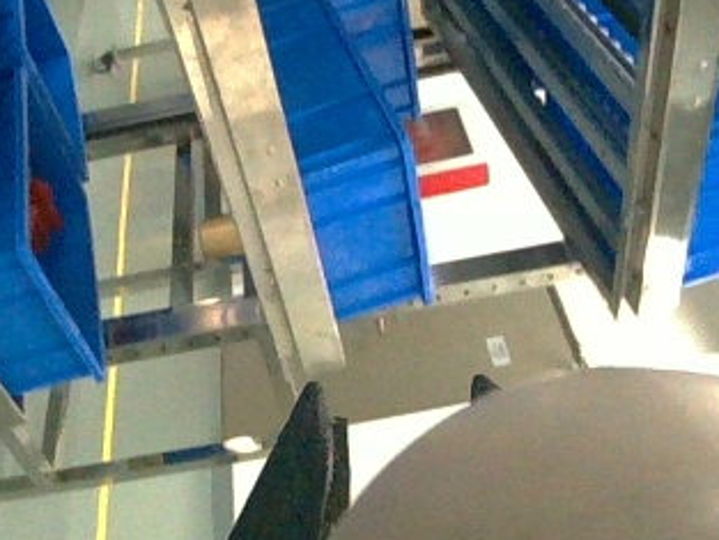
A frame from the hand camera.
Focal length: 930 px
Could you work out the distance between point 348,221 and point 313,212? (Unit: metres) Leave out the unit.
0.05

What's the as-the-crow-flies distance from point 527,26 to point 596,235? (Unit: metres) Leave out the unit.
0.38

Camera distance of point 313,212? (Unit: metres) Leave out the unit.
1.26

How far is point 348,221 from where the picture was taken? (Unit: metres) Leave out the unit.
1.29

distance from camera to point 527,26? (Unit: metres) Leave out the unit.
1.62

Between point 274,267 and point 717,265, what's the distance? (Unit: metres) Leave out the unit.
0.69

